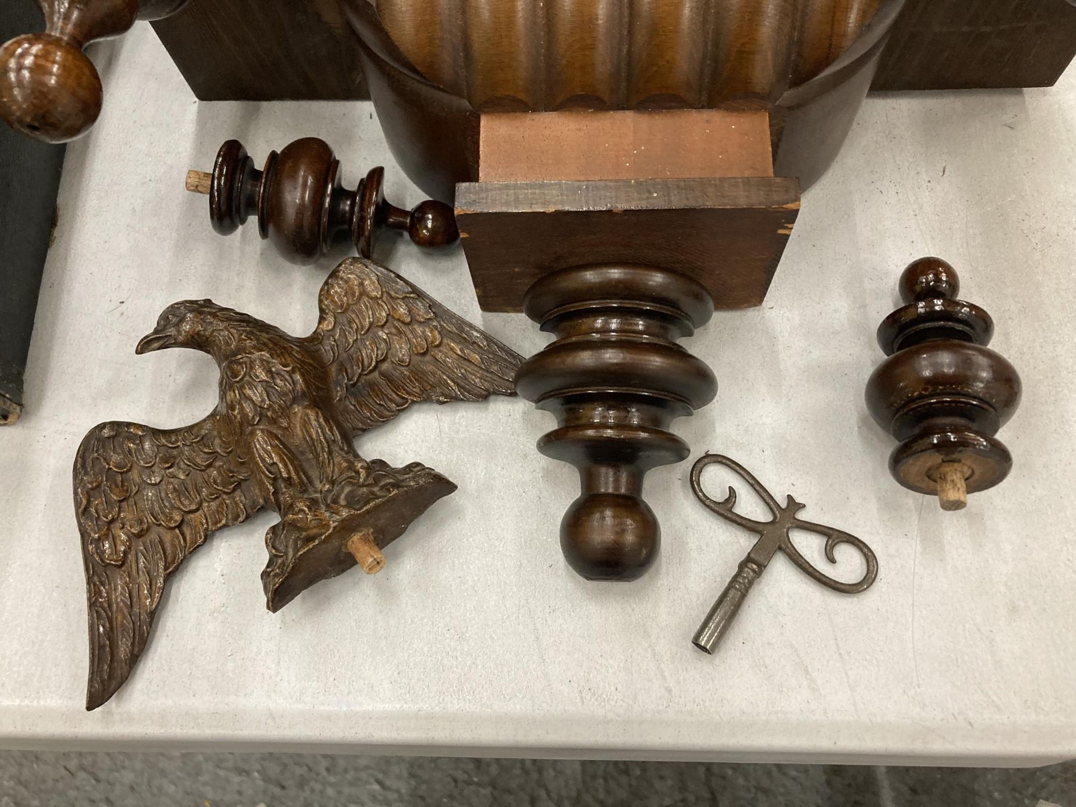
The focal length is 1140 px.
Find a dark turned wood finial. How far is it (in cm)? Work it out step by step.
Position in the image: (615, 399)
Opposite edges: (608, 578), (621, 266)
Size in the image = sqrt((621 - 608)^2 + (578 - 266)^2) = 312 px
Real size: about 10.8 cm
Depth = focal length * real size / size in the image = 1140 * 10.8 / 312 = 39.5 cm
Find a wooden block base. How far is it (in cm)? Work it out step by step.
Position in the image: (627, 231)
Opposite edges: (459, 235), (792, 225)
Size in the image = sqrt((792 - 459)^2 + (235 - 225)^2) = 333 px
Real size: about 11.1 cm
Depth = focal length * real size / size in the image = 1140 * 11.1 / 333 = 38.0 cm
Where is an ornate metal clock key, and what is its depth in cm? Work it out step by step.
Position in the image: (766, 549)
Opposite edges: (695, 495), (876, 564)
Size in the image = sqrt((876 - 695)^2 + (564 - 495)^2) = 194 px
Real size: about 7.0 cm
Depth = focal length * real size / size in the image = 1140 * 7.0 / 194 = 41.1 cm
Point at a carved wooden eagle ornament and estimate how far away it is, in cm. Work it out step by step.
Position in the image: (271, 449)
Opposite edges: (87, 588), (458, 316)
Size in the image = sqrt((458 - 87)^2 + (588 - 316)^2) = 460 px
Real size: about 17.1 cm
Depth = focal length * real size / size in the image = 1140 * 17.1 / 460 = 42.4 cm
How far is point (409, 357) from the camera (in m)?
0.438
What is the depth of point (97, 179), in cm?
50.2
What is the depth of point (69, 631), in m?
0.427
